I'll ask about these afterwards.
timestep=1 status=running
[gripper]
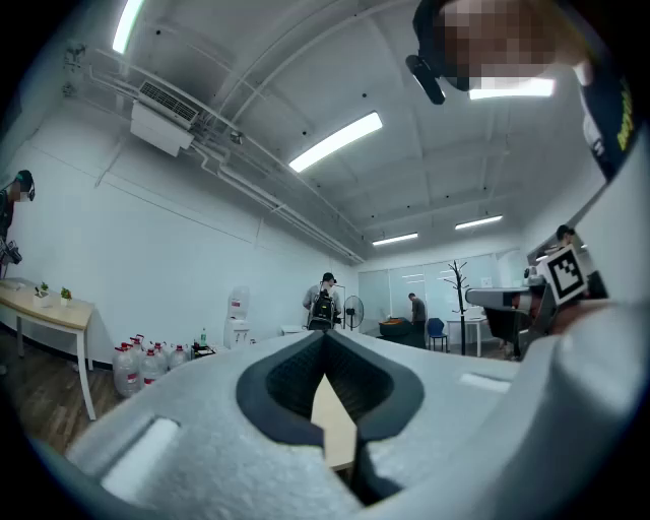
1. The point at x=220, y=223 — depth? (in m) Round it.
2.1
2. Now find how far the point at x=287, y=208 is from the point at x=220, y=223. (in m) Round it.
1.1
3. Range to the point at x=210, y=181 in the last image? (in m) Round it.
2.0
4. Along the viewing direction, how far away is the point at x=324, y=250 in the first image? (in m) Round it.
4.3
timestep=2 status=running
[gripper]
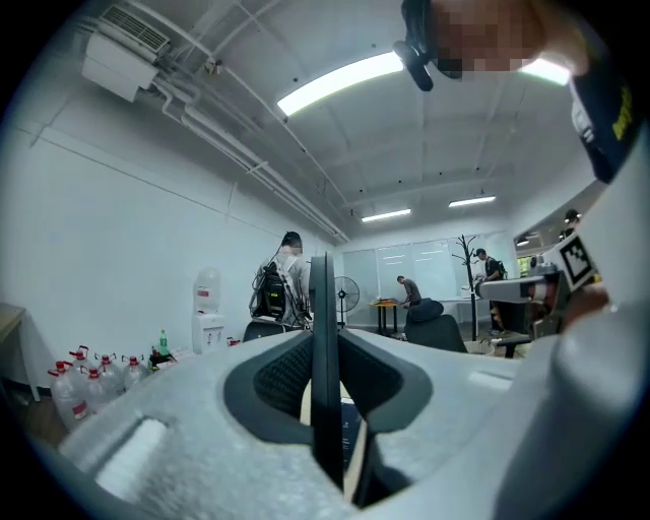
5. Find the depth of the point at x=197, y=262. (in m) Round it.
1.5
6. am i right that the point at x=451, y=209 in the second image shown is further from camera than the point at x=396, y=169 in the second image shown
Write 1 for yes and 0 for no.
1
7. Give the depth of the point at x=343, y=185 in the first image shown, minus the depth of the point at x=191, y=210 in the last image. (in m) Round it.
1.9
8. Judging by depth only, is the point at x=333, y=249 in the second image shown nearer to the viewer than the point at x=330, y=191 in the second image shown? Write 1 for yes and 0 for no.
0
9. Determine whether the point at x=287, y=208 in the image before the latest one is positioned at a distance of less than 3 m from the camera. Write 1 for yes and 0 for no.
1
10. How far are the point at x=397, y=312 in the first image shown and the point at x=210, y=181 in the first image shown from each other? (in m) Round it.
5.5
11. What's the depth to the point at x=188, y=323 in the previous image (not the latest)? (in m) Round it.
1.5
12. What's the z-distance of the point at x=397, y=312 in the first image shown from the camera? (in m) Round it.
4.3
